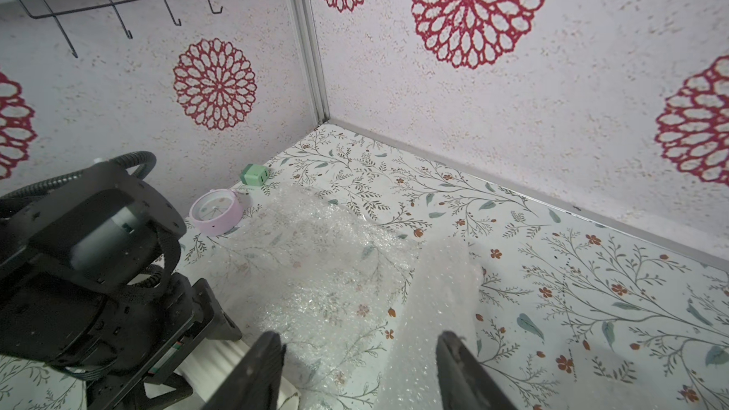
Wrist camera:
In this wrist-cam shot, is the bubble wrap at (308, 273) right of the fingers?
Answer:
No.
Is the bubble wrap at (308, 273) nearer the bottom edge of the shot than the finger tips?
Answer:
No.
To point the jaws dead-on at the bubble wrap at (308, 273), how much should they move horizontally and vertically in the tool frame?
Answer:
80 mm to the left and 211 mm down.
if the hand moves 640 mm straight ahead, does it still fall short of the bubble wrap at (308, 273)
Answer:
No.
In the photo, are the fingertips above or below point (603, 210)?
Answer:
Below.
